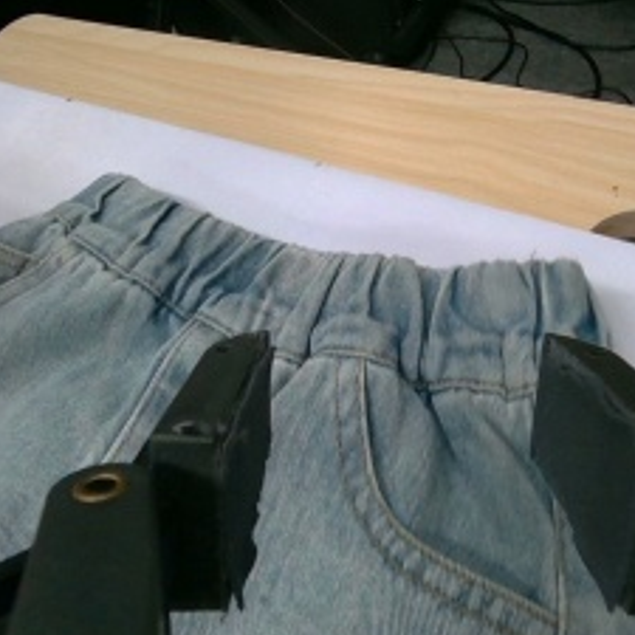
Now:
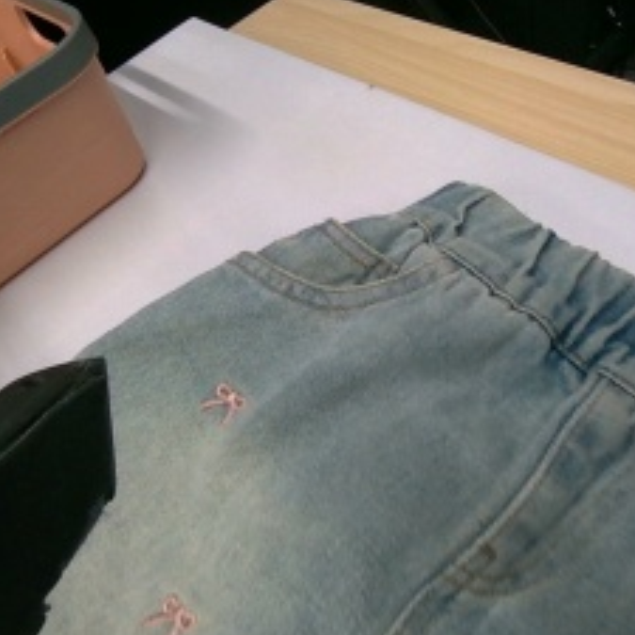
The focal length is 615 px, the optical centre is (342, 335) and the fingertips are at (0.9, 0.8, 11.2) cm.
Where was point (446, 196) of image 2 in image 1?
[90, 189]
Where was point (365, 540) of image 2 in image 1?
out of view
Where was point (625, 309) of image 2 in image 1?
[225, 257]
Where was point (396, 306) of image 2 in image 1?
[28, 297]
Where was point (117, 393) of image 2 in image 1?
out of view
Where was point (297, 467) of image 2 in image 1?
out of view
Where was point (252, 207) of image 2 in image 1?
out of view
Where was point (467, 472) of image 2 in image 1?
[80, 430]
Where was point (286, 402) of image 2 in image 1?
out of view
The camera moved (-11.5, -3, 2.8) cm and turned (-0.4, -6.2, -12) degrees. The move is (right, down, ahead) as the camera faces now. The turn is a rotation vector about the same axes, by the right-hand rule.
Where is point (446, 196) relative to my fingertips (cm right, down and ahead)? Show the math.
Match in image 1: (90, 189)
Lens distortion: small
Corrected for the turn = (90, 189) rotated by (0.4, 6.2, 12) degrees = (198, 149)
Shift in x = 198 - 446 = -248 px
Pixels from centre = 198 - 342 = -144 px
Depth = (focal length × move right - pixels from centre × move ahead) / shift = (615 × (-11.5) - (-144) × 2.8) / (-248) = (-7072.5 - (-403.2)) / (-248) = -6669.3 / (-248) = 26.9 cm
Right of the camera = (x - centre x) × depth / focal length = (446 - 342) × 26.9 / 615 = 4.5 cm
Down from the camera = (y - centre y) × depth / focal length = (196 - 335) × 26.9 / 615 = -6.1 cm
Offset = (right, down, depth) - fingertips = (4.5, -6.1, 26.9) - (0.9, 0.8, 11.2) = (3.6, -6.9, 15.7) cm
Between the fingers? no
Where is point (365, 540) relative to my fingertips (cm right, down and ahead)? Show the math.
Match in image 1: out of view, so can't triangulate
Estimated depth ≈ 19.6 cm
Right of the camera = (x - centre x) × depth / focal length = (365 - 342) × 19.6 / 615 = 0.7 cm
Down from the camera = (y - centre y) × depth / focal length = (540 - 335) × 19.6 / 615 = 6.5 cm
Offset = (right, down, depth) - fingertips = (0.7, 6.5, 19.6) - (0.9, 0.8, 11.2) = (-0.2, 5.7, 8.4) cm
Between the fingers? no
